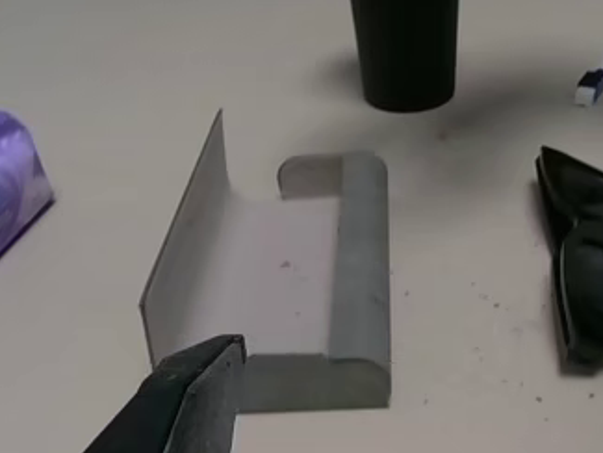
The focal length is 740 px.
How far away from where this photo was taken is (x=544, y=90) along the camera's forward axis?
0.461m

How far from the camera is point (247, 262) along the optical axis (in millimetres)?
341

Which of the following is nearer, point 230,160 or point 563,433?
point 563,433

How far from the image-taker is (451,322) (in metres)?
0.288

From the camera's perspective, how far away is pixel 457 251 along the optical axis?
32.9cm

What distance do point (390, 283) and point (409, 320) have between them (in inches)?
1.07

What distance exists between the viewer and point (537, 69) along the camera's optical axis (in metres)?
0.490

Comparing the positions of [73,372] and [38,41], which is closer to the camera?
[73,372]

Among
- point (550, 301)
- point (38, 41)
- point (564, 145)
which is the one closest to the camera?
point (550, 301)

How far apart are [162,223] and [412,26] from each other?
7.13 inches

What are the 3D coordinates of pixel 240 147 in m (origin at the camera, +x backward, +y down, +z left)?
(-0.447, -0.047, 0.035)

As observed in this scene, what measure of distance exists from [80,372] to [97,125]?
0.794 feet

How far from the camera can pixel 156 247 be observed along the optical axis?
0.366m

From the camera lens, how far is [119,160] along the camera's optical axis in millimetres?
452

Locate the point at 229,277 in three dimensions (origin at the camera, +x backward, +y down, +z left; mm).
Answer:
(-332, 23, 32)

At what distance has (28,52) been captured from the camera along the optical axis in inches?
25.36

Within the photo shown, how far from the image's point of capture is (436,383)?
262mm

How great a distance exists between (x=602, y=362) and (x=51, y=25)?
1.992ft

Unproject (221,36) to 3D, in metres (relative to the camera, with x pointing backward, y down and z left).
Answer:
(-0.621, -0.156, 0.064)

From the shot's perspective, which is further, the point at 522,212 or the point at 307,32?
the point at 307,32

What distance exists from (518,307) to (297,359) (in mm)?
100

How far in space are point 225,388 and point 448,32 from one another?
0.367 metres

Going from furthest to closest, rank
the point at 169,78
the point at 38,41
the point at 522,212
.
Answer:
the point at 38,41, the point at 169,78, the point at 522,212
